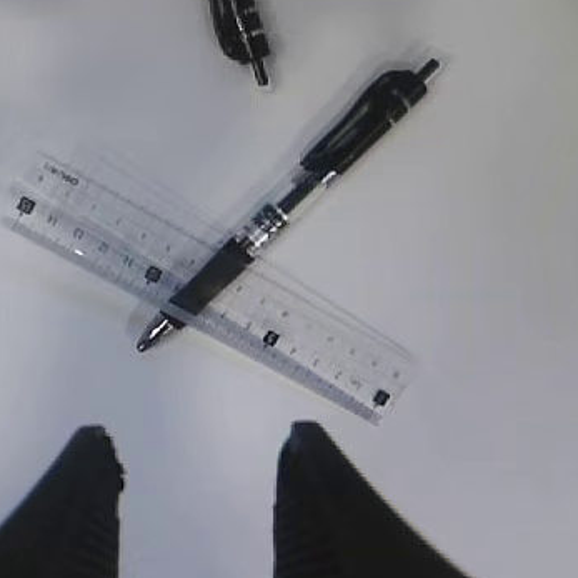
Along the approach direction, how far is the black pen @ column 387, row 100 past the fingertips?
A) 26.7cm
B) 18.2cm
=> B
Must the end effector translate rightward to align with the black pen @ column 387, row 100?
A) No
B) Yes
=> B
